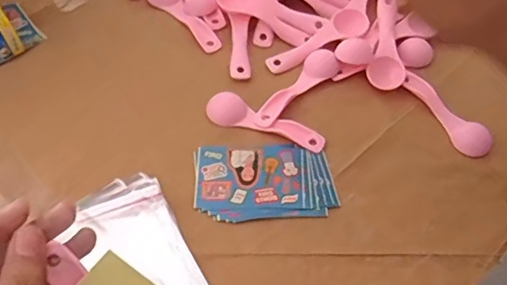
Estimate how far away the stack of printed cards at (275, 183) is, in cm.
43.3
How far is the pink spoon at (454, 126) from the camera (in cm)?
48.4
